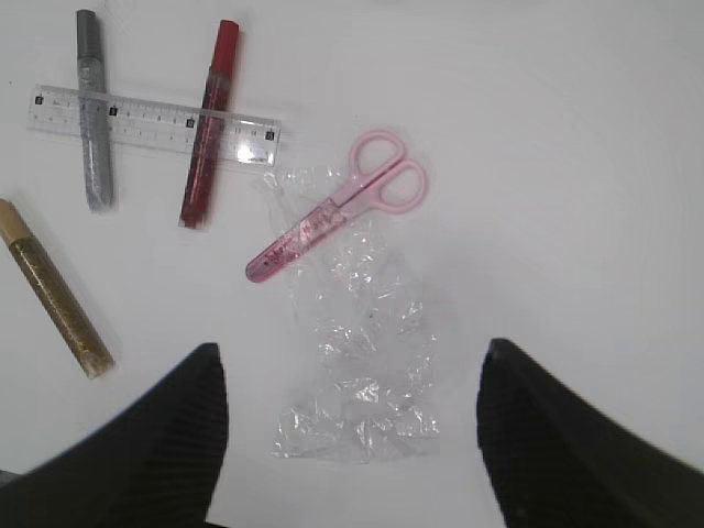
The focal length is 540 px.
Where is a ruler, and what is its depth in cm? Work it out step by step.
Location: (155, 125)
Opposite edges: (150, 147), (157, 102)
Size in the image = √((157 - 150)² + (147 - 102)²) = 46 px
Real size ≈ 2.8 cm
Depth = focal length · real size / size in the image = 540 · 2.8 / 46 = 32.9 cm
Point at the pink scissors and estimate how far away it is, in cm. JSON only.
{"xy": [360, 195], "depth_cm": 32.3}
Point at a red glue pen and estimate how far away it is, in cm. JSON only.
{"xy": [204, 160], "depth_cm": 32.6}
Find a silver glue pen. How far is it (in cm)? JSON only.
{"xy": [91, 74], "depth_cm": 34.1}
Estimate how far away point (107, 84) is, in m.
0.35
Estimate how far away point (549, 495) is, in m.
0.08
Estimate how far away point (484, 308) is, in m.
0.31
